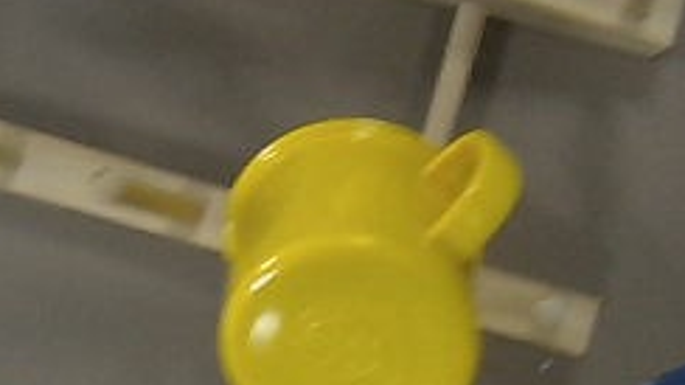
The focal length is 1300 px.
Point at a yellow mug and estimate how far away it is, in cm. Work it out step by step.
Position in the image: (349, 304)
Endpoints: (228, 271), (479, 301)
Size in the image = sqrt((479 - 228)^2 + (301 - 271)^2) = 253 px
Physical size: about 6.4 cm
Depth = focal length * physical size / size in the image = 1300 * 6.4 / 253 = 32.9 cm
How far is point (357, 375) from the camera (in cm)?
33.3
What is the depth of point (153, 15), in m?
0.448
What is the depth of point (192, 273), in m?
0.444
